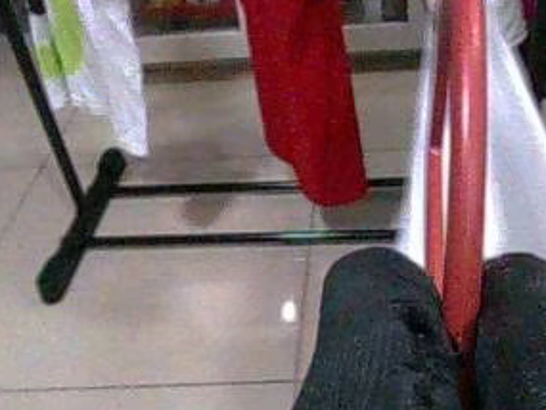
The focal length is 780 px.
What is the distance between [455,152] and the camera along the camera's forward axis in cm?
8.8

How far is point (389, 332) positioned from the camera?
7.0cm

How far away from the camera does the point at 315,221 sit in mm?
1294

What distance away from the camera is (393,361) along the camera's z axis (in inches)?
2.61

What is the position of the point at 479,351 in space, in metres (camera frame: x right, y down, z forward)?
(0.021, 0.015, 0.075)

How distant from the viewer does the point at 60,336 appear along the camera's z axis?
1.183 metres

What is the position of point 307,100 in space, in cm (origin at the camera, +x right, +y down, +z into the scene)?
(4.8, -14.0, 103.3)

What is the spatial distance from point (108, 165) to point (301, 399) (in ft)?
4.603

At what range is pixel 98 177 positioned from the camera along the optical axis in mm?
1418

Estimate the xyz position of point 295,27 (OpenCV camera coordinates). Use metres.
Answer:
(0.031, -0.222, 0.966)

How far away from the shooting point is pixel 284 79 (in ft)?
3.422

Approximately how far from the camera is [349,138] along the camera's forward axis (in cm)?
108.3

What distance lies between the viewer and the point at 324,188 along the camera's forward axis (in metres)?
1.118
